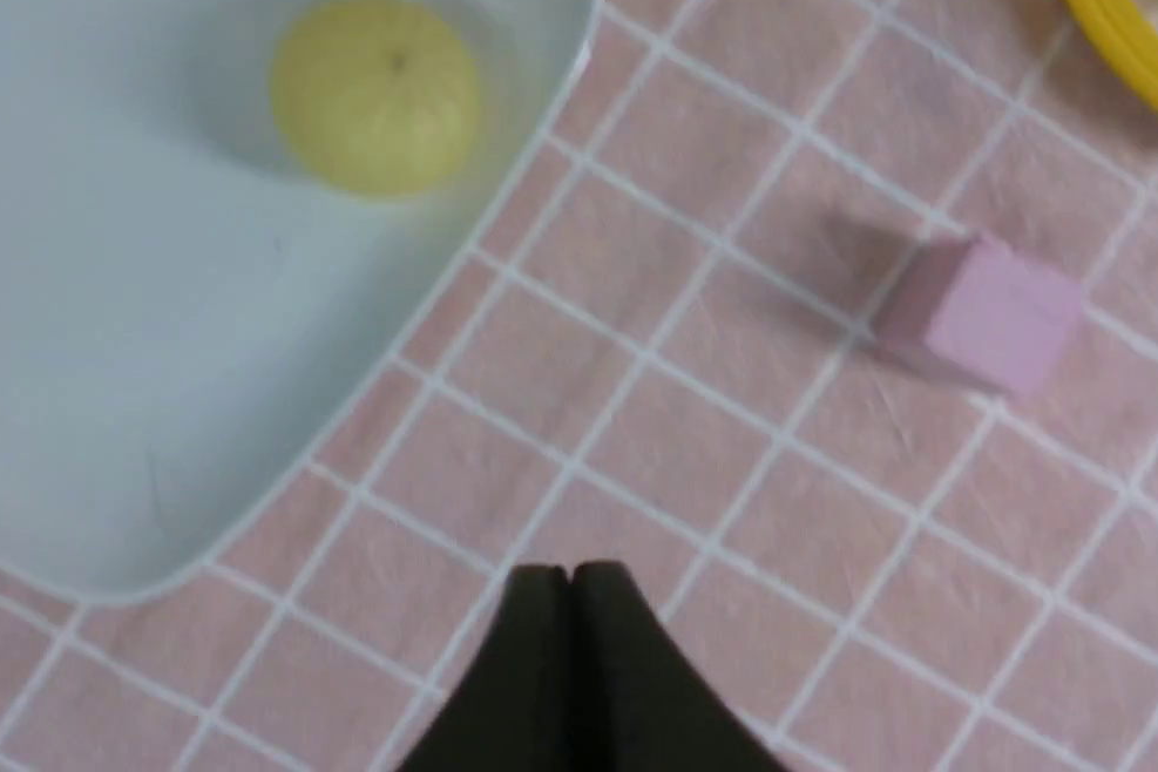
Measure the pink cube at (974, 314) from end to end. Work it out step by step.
Real span ≈ 4.7 cm
Opposite edges: (903, 277), (1058, 357)
Span in pixels = sqrt((1058 - 903)^2 + (357 - 277)^2) = 174 px
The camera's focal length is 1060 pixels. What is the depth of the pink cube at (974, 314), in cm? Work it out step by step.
Distance from the camera = focal length * real span / span in pixels = 1060 * 4.7 / 174 = 28.6 cm
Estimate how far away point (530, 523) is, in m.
0.319
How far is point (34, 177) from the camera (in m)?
0.306
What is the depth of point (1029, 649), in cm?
32.5
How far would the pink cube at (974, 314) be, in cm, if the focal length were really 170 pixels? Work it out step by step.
Distance from the camera = focal length * real span / span in pixels = 170 * 4.7 / 174 = 4.6 cm
